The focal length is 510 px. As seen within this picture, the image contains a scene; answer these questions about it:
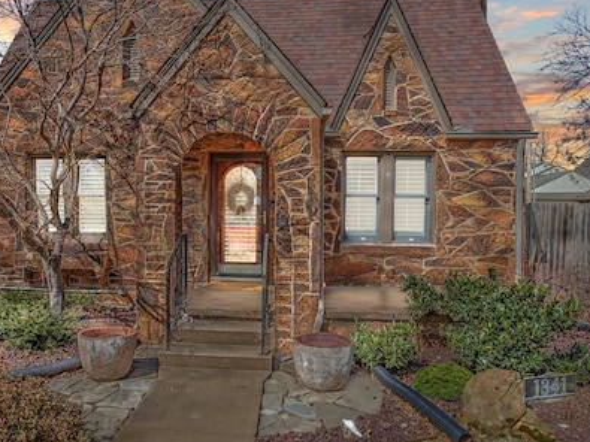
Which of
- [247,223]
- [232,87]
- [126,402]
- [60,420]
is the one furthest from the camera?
[247,223]

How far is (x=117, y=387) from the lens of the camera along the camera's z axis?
20.1 feet

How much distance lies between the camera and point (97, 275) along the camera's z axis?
32.3 ft

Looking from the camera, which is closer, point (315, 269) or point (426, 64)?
point (315, 269)

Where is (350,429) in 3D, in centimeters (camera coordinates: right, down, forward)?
(52, 203, 527)

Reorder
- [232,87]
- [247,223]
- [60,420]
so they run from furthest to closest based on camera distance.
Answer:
[247,223]
[232,87]
[60,420]

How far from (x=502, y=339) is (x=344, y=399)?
75.7 inches

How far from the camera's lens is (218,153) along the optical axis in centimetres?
940

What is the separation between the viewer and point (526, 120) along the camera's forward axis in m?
10.1

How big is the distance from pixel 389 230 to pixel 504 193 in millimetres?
2230

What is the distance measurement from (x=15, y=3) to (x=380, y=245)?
7.88m

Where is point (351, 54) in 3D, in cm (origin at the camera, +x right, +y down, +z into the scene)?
(125, -373, 1142)

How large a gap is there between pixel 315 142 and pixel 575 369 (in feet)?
13.6

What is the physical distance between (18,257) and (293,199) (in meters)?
6.40

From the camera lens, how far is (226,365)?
22.5ft

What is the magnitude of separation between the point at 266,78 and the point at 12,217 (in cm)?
452

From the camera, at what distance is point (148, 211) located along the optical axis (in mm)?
7511

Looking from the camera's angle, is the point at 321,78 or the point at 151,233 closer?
the point at 151,233

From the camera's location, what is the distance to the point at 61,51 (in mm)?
9557

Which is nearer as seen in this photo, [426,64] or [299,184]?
[299,184]

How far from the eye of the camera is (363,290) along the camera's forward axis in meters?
9.98

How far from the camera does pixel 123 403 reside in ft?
18.6

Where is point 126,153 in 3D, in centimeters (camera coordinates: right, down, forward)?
(-333, -134, 969)
